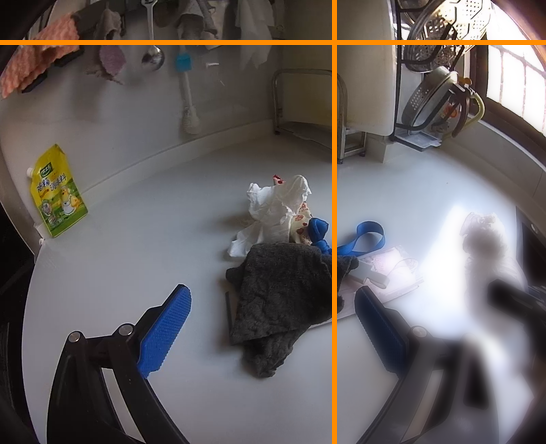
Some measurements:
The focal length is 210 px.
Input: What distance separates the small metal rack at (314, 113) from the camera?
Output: Roughly 0.355 m.
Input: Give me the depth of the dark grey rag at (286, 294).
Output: Estimated at 0.151 m.
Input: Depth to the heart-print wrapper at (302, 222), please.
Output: Its depth is about 0.201 m.
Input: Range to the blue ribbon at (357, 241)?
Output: Approximately 0.221 m.
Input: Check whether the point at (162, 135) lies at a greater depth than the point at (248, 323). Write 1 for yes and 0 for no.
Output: 1
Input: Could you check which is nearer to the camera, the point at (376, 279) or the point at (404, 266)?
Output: The point at (376, 279) is nearer the lens.
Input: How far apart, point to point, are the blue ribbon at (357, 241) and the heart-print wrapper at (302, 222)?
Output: It comes to 0.072 m.
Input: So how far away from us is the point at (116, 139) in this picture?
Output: It's 0.306 m away.
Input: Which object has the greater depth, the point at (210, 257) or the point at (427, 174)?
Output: The point at (427, 174) is farther.
